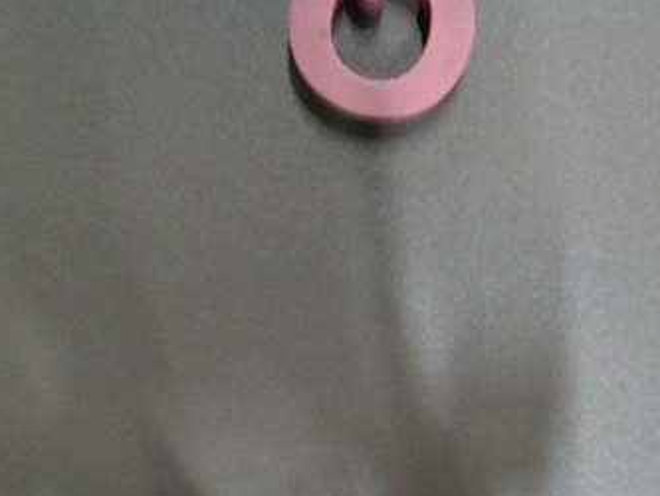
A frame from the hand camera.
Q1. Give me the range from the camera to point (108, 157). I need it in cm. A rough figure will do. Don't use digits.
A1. fifteen centimetres

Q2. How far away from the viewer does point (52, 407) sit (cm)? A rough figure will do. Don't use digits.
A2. fifteen centimetres

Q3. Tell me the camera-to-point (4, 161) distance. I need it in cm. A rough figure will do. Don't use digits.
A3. fifteen centimetres

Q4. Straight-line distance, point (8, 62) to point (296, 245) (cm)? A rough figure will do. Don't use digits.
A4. six centimetres

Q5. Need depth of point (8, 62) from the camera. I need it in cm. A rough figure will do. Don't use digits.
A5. fifteen centimetres

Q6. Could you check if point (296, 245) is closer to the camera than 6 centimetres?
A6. no

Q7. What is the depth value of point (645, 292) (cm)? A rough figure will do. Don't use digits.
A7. fifteen centimetres

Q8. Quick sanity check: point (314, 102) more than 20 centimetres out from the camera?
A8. no

